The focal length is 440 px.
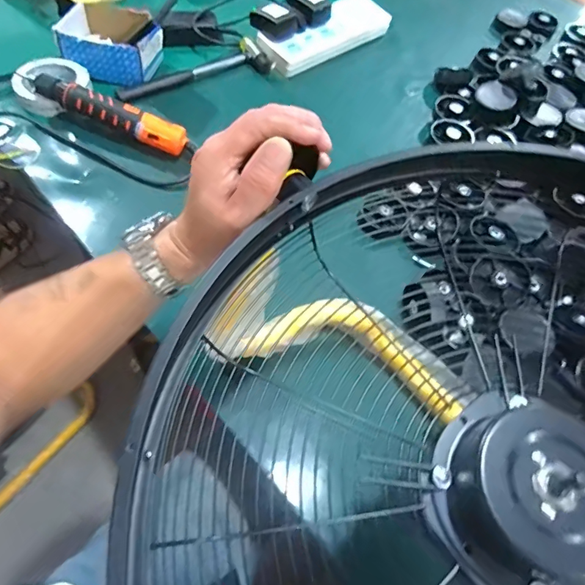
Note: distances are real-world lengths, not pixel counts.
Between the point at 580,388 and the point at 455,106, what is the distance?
0.51 m

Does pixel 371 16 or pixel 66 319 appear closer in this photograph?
pixel 66 319

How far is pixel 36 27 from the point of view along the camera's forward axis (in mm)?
836

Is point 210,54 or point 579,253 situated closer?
point 579,253

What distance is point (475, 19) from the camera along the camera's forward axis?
99.0 centimetres

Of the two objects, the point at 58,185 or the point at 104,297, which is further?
the point at 58,185

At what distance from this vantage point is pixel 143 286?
33.5cm

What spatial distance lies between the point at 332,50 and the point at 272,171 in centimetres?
68.8

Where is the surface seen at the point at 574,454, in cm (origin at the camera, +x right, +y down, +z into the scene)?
(15.7, 9.0, 25.1)

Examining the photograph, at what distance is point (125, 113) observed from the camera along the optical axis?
62.8cm

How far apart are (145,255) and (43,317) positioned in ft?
0.29

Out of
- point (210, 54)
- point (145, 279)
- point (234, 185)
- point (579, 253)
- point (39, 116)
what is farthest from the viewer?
point (210, 54)

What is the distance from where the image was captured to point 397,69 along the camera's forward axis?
2.768ft

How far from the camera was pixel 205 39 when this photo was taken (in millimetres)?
840

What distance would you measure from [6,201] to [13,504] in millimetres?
1079

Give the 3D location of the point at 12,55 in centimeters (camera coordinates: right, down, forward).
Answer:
(-53.8, -45.5, 83.7)

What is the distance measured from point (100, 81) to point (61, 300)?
0.58 metres

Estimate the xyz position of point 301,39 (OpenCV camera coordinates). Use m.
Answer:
(0.017, -0.471, 0.807)

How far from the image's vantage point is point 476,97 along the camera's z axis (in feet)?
2.48

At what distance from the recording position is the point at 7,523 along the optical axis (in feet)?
3.68

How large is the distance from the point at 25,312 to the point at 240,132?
0.21 m

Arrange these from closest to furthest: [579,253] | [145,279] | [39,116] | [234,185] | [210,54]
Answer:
1. [234,185]
2. [145,279]
3. [579,253]
4. [39,116]
5. [210,54]

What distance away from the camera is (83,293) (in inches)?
13.17
